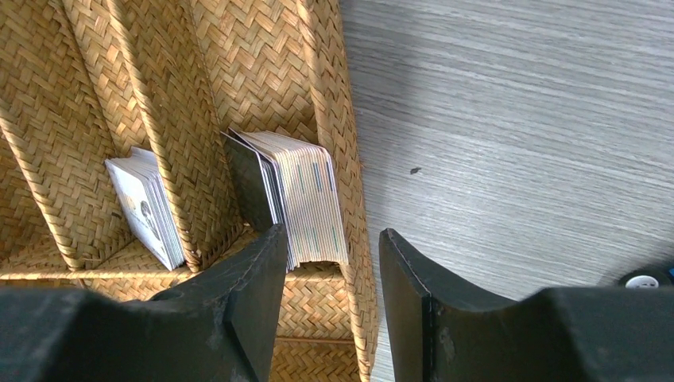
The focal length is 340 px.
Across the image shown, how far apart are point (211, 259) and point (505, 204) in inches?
6.89

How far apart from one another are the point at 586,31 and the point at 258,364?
0.200 meters

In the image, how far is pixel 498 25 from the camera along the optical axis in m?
0.169

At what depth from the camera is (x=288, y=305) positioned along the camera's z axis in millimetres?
257

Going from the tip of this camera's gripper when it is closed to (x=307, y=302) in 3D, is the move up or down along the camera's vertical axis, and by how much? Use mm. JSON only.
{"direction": "down", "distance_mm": 65}

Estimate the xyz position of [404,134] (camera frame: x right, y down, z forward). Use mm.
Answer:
(38, -33, 198)

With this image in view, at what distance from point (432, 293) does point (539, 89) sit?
5.97 inches

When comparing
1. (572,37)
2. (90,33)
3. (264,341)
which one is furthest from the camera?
(90,33)

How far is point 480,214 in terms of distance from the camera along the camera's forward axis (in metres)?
0.207

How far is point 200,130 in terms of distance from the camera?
0.198m

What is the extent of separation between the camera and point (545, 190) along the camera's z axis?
195mm

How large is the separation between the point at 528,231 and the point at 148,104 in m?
0.219

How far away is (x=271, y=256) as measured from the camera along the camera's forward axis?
11.0 cm

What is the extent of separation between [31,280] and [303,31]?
0.816 ft

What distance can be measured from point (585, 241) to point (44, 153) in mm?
316

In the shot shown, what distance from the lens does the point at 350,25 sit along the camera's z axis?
182 mm

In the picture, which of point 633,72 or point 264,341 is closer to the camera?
point 264,341

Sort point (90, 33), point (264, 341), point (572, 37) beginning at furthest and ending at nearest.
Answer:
1. point (90, 33)
2. point (572, 37)
3. point (264, 341)

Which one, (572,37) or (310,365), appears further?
(310,365)

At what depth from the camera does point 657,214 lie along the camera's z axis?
188 mm

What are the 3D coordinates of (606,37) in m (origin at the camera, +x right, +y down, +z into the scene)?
(0.128, -0.074, 0.163)

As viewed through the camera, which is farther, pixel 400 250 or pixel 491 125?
pixel 491 125

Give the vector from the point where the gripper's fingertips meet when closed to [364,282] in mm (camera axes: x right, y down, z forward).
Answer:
(17, 33, 42)

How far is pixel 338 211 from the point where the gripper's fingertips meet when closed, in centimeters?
1.3

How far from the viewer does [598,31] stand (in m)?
0.162

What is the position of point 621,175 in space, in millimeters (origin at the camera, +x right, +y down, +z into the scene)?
(153, -9, 184)

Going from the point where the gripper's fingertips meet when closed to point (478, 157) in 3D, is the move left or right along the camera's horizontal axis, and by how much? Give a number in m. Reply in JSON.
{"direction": "right", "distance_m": 0.082}
